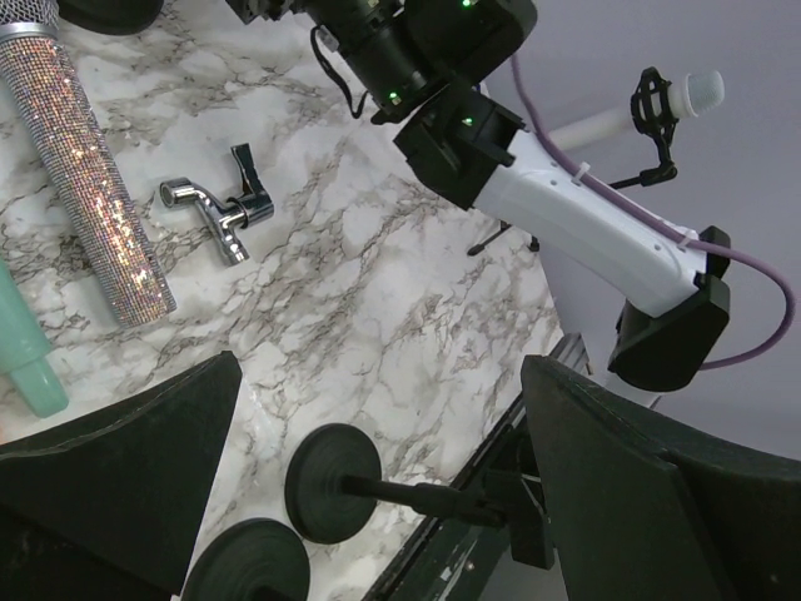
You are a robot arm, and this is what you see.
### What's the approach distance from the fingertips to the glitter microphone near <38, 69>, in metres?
0.219m.

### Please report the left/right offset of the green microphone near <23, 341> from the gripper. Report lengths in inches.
8.5in left.

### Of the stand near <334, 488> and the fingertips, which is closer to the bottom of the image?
The stand near <334, 488>.

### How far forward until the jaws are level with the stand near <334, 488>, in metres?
0.079m.

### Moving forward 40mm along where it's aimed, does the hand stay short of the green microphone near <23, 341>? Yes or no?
Yes.

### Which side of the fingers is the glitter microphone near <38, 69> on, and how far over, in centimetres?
21.6cm left.

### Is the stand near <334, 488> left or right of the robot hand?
Left.

